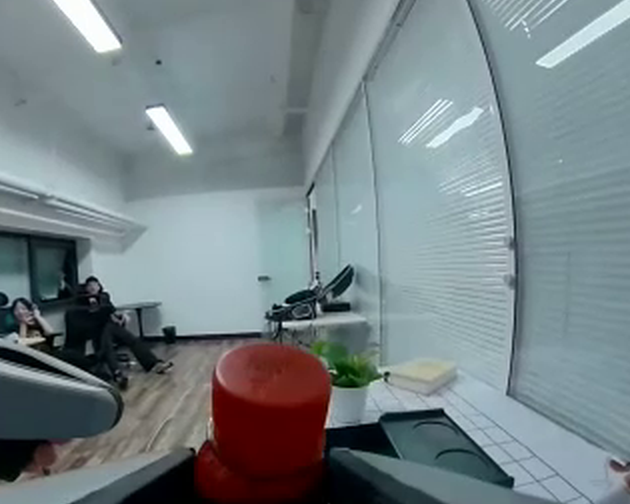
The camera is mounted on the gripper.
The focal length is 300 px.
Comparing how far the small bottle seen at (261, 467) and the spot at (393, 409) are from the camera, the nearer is the small bottle seen at (261, 467).
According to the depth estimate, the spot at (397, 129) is 159.1 cm from the camera.
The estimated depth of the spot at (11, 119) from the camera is 206.7 cm.
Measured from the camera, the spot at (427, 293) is 134.3 cm away.
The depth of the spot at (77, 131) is 320.8 cm.
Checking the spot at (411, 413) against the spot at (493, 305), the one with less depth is the spot at (411, 413).
